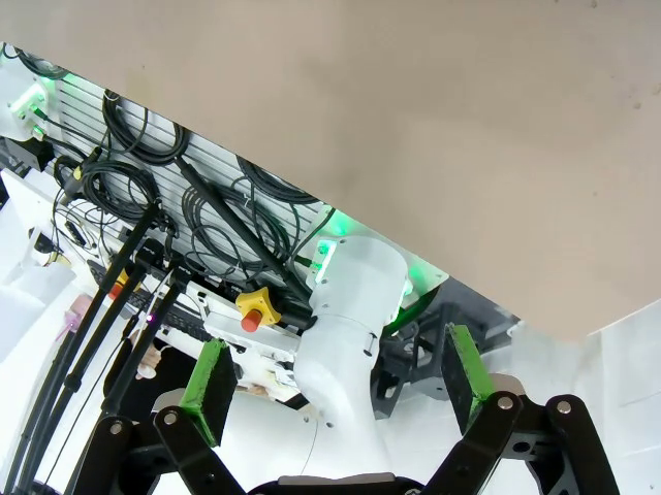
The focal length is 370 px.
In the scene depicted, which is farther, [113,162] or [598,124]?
[113,162]

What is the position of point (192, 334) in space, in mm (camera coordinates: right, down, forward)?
(-401, 222, 1026)

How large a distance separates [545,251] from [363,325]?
279 mm

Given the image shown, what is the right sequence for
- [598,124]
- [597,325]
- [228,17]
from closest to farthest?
[598,124], [228,17], [597,325]

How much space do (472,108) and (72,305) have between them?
1391mm

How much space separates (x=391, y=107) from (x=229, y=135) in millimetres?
164

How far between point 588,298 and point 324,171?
1.046 feet

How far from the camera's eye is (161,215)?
0.734m

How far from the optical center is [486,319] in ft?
6.177

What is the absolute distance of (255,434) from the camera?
1468 millimetres

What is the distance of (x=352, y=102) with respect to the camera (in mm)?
278

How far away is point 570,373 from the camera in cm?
127.5

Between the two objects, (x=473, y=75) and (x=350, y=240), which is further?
(x=350, y=240)

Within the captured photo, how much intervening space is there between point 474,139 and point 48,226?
3.667 ft

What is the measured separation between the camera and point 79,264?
38.91 inches

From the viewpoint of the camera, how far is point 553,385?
4.416ft

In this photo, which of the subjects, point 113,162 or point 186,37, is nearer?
point 186,37

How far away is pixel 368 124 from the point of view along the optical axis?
0.951 feet

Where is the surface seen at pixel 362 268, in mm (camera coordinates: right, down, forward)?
(48, 16, 575)

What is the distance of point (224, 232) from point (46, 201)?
1.824 feet

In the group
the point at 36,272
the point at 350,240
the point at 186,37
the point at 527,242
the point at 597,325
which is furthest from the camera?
the point at 36,272

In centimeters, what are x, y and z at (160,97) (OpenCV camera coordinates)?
(-17.3, -16.4, 33.0)

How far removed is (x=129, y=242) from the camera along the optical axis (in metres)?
0.612
